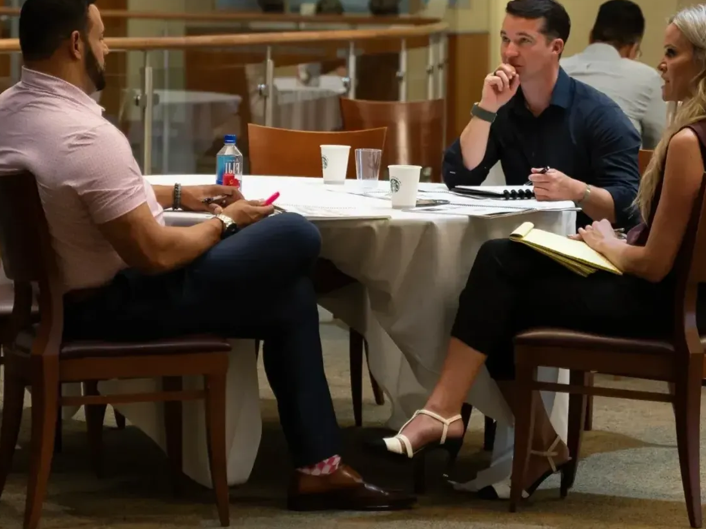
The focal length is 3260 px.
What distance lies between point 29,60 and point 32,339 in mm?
629

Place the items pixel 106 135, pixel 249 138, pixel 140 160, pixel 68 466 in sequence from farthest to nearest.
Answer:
pixel 140 160 > pixel 249 138 > pixel 68 466 > pixel 106 135

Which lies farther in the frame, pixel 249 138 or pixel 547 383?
pixel 249 138

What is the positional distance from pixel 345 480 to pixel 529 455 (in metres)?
0.49

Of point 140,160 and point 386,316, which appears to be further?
point 140,160

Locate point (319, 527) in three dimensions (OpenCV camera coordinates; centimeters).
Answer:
(-8, 59, 735)

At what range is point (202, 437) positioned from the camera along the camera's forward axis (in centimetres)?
782

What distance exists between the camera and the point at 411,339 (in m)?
7.81

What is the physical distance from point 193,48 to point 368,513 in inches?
238

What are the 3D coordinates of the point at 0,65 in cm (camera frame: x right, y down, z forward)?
(-132, -75, 1219)

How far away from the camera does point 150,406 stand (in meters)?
8.05

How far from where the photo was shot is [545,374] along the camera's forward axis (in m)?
8.03

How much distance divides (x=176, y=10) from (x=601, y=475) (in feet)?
50.5

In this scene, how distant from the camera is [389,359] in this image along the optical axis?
8.02 metres

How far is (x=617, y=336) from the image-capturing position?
24.5 feet

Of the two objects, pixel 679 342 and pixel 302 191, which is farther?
pixel 302 191

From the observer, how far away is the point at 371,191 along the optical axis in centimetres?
855

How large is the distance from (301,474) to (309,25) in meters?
15.0

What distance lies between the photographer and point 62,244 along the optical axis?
7190 millimetres

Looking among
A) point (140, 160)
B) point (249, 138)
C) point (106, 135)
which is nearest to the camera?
point (106, 135)

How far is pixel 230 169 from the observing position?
8549mm

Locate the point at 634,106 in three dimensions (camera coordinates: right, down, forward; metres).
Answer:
(1.02, -0.57, 11.82)

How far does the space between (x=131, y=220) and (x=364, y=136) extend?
3745 mm
